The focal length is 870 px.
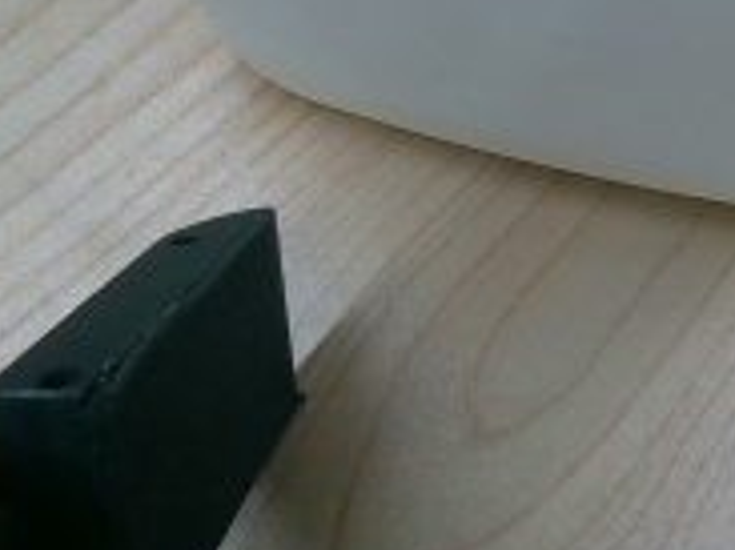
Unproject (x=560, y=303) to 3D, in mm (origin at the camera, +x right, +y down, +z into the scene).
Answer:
(24, 3, 105)

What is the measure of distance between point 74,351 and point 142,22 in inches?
3.13

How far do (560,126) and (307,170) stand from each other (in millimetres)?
36

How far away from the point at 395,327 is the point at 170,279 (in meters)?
0.035

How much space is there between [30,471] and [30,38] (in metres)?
0.089

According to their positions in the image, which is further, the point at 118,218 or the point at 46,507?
the point at 118,218

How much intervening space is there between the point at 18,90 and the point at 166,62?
0.067ft

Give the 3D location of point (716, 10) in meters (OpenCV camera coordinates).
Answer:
(0.029, -0.022, 0.068)

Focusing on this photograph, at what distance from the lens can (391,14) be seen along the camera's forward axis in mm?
92

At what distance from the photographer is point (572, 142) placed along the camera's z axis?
10.2cm

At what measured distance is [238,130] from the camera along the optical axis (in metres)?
0.124

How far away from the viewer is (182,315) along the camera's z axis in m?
0.074

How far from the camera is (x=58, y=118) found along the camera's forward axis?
13.1 centimetres

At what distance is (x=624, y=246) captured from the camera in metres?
0.106

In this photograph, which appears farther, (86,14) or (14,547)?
(86,14)

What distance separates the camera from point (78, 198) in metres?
0.124

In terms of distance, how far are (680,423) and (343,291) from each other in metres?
0.044

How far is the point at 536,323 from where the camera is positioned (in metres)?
0.104

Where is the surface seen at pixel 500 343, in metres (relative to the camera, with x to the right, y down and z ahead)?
(0.016, 0.008, 0.104)

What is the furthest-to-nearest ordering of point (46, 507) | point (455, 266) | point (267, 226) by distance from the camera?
point (455, 266) > point (267, 226) > point (46, 507)

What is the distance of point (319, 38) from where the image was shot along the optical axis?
10.5 centimetres

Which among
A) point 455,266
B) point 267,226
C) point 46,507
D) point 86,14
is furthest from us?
point 86,14

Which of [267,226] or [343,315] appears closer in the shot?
[267,226]
